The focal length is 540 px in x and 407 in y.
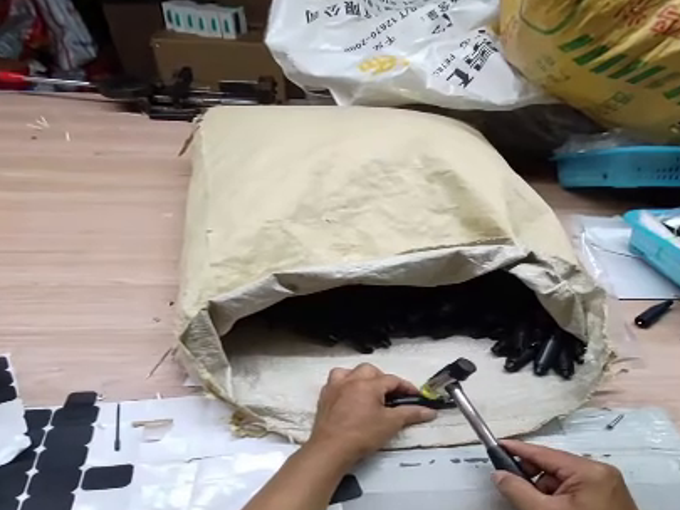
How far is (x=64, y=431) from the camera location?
0.46m

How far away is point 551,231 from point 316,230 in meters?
0.27

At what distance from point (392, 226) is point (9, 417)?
0.45m

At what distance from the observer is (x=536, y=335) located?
551mm

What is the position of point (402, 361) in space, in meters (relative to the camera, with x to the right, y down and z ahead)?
(0.064, 0.147, 0.531)

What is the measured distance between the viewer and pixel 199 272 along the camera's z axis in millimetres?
547

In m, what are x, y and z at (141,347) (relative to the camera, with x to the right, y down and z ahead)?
(-0.208, 0.131, 0.558)

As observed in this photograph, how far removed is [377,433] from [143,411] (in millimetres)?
224

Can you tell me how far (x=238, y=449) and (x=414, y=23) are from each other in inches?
38.04

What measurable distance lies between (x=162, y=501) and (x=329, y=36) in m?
1.03

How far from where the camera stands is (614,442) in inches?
17.53

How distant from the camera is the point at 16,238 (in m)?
0.74

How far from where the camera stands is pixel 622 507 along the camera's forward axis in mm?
316

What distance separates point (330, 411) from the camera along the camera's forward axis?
0.41 metres

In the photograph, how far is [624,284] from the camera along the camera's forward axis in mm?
662

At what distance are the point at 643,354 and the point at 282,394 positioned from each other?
398mm

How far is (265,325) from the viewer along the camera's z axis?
0.57 metres

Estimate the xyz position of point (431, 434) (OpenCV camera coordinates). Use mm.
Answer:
(81, 213, 443)
